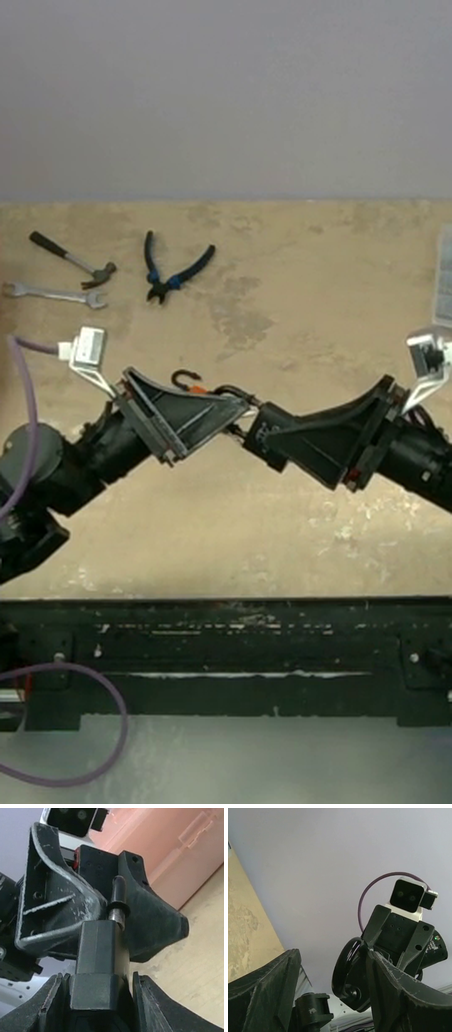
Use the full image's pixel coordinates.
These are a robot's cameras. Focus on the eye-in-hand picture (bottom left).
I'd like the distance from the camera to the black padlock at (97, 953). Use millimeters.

roughly 132 mm

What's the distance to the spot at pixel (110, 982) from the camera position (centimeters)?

roughly 11.9 cm

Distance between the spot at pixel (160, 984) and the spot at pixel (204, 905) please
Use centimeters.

roughly 18.0 cm

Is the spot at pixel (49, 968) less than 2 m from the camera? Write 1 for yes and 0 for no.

1

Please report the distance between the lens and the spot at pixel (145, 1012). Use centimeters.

roughly 9.0 cm

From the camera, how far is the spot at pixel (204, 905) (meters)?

roughly 0.625 m

